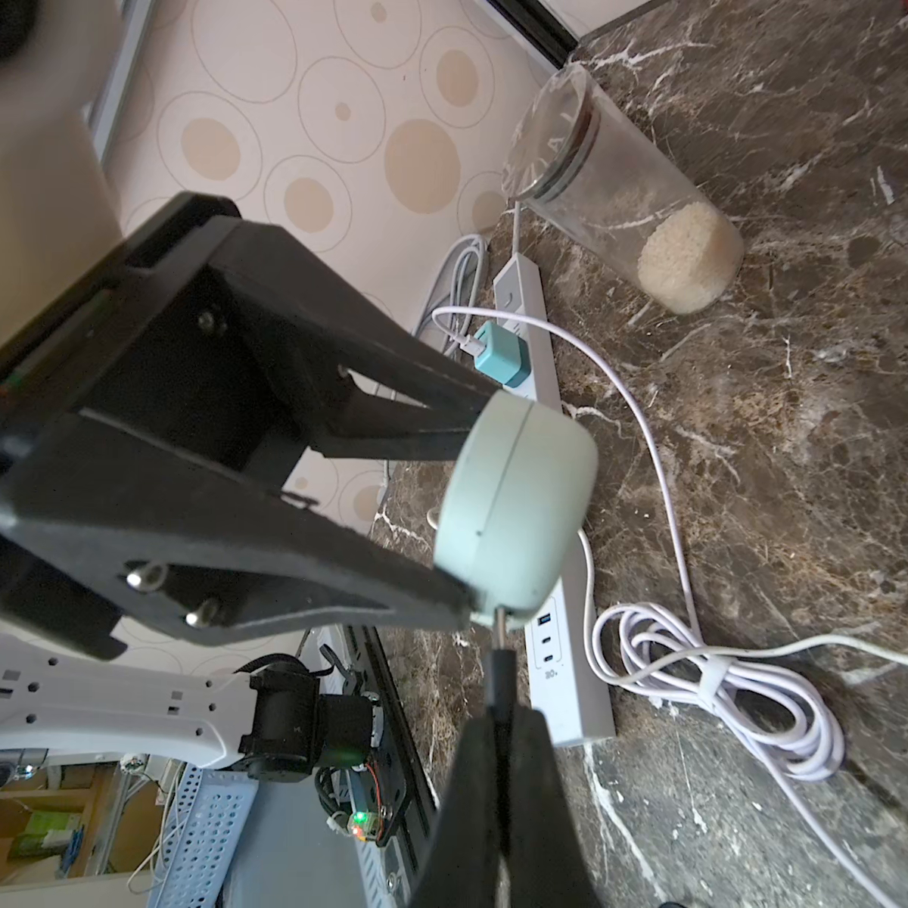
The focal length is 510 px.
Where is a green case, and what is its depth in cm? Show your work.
Pixel: (514, 511)
Edges: (447, 487), (575, 536)
Size in pixels = sqrt((575 - 447)^2 + (536 - 487)^2) = 137 px
Real size: about 2.5 cm
Distance = focal length * real size / size in pixels = 510 * 2.5 / 137 = 9.3 cm
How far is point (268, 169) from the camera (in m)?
0.608
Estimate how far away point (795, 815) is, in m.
0.228
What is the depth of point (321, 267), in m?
0.125
